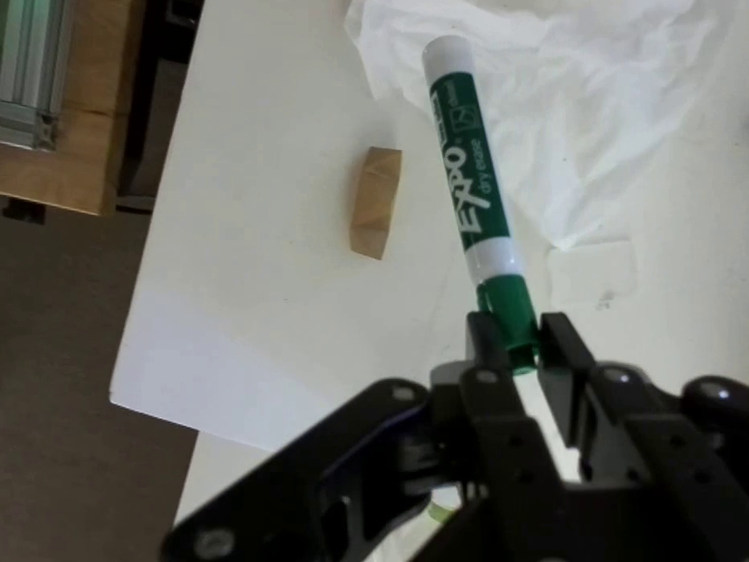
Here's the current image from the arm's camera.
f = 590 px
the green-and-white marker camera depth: 192 mm
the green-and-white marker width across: 16 mm
